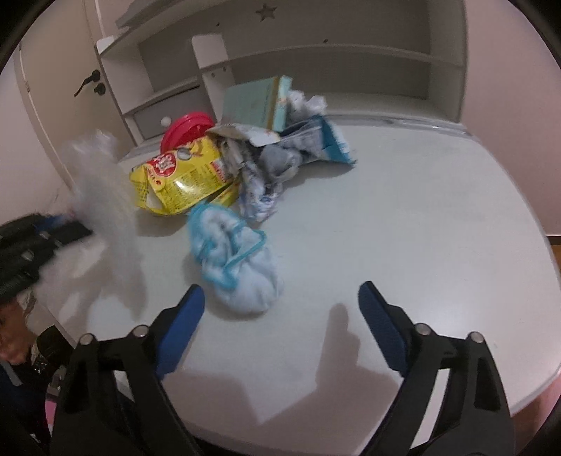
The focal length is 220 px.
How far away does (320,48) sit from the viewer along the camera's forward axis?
0.807ft

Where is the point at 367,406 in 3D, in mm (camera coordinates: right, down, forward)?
(49, 101, 85)

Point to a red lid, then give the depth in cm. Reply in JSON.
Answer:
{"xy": [187, 127], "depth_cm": 21.7}

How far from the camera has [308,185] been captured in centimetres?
21.2

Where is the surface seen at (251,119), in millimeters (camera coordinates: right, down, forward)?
(-32, -114, 200)

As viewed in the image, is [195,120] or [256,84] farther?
[195,120]

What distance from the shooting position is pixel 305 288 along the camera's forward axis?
0.143 m

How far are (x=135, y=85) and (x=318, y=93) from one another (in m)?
0.481

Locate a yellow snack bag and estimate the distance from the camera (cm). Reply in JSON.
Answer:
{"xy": [178, 179], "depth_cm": 18.6}

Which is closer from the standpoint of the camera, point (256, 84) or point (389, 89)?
point (256, 84)

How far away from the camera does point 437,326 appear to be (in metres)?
0.105

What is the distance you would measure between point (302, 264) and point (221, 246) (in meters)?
0.063

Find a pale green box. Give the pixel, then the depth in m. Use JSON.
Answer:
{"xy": [255, 104], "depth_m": 0.192}

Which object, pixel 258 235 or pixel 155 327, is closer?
pixel 155 327

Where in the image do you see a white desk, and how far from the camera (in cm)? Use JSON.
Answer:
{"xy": [420, 224], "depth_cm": 15.8}

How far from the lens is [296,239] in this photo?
0.171 metres

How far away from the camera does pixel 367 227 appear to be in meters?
0.166

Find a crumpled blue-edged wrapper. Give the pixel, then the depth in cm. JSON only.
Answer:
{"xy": [315, 145], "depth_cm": 18.0}

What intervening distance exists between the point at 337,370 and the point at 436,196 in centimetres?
18.3

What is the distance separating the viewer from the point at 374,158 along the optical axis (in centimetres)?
22.5

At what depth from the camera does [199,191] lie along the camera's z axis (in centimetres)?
19.8

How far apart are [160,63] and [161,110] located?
0.187m
